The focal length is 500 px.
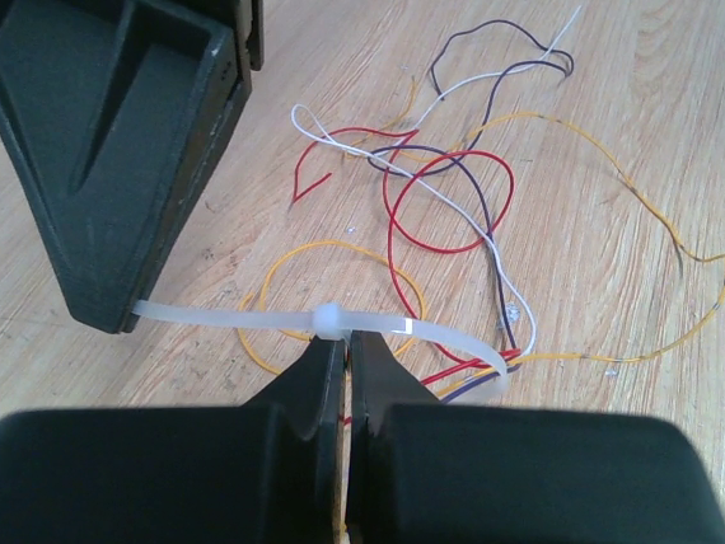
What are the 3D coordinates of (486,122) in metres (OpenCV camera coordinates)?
(0.085, -0.103, 0.346)

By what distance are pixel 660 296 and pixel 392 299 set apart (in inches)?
5.23

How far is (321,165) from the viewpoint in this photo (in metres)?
0.345

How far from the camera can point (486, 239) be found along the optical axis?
0.285 metres

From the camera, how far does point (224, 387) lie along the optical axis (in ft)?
0.832

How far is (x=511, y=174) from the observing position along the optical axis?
1.026ft

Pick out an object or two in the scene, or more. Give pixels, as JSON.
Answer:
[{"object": "wires", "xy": [447, 249]}, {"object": "translucent white zip tie", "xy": [332, 317]}]

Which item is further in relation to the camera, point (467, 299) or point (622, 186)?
point (622, 186)

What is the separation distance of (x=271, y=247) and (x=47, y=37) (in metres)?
0.190

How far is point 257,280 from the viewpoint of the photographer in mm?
293

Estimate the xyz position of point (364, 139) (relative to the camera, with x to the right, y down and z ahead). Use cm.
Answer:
(0.1, -9.5, 35.6)

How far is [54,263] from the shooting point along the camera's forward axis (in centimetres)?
12.3

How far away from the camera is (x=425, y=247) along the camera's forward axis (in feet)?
0.946

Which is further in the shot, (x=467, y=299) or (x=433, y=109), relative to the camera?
(x=433, y=109)

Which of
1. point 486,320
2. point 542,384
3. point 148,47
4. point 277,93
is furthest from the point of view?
point 277,93

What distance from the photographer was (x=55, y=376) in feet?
0.894

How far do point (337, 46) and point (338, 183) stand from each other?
0.581 feet
